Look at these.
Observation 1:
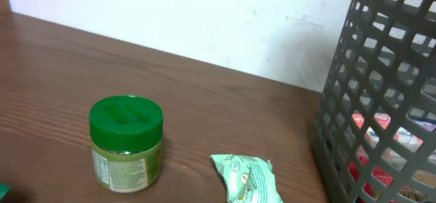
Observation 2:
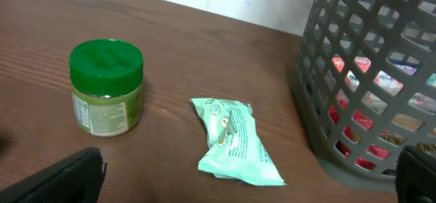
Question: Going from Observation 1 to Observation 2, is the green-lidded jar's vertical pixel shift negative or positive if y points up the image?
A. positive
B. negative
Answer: A. positive

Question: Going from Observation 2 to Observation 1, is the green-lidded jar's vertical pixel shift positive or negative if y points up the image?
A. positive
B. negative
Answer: B. negative

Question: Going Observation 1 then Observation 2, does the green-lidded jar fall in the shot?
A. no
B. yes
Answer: A. no

